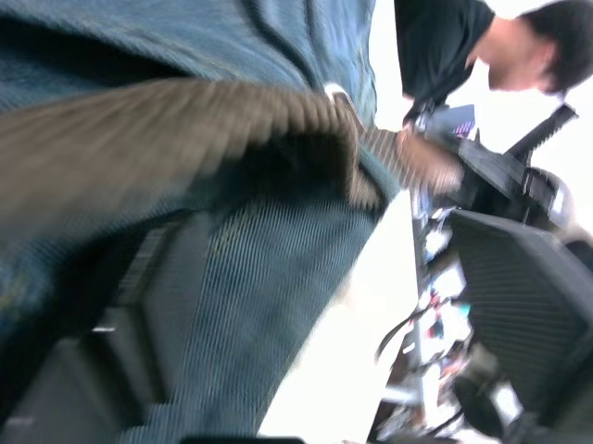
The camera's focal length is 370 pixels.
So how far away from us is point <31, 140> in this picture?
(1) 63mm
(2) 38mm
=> 1
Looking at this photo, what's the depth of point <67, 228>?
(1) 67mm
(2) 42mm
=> 1
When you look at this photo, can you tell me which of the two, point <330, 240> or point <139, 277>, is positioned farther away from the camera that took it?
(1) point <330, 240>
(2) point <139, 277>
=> 1
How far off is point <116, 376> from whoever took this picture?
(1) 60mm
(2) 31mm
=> 1
